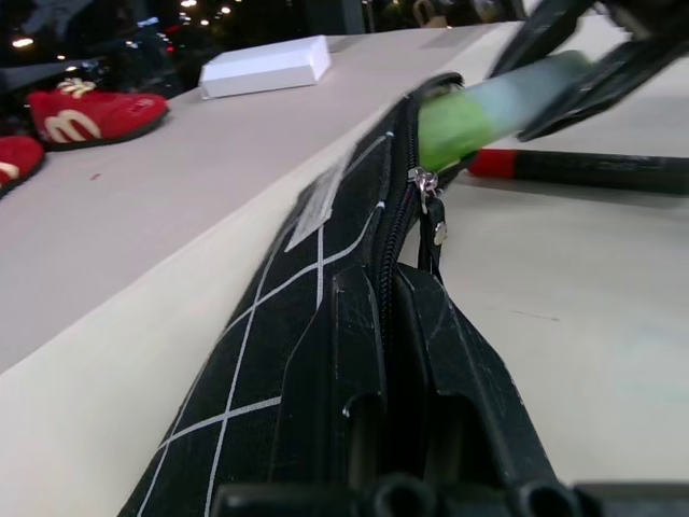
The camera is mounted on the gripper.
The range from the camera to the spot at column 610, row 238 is 20.2cm.
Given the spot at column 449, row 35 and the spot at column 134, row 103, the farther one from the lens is the spot at column 449, row 35.
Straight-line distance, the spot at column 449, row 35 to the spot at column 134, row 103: 45.2cm.
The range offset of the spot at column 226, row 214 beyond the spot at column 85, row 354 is 9.1cm.
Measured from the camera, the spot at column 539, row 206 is 23.4cm away.
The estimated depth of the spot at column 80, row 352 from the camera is 21.2cm.
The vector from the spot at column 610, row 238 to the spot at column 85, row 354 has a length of 26.3cm.
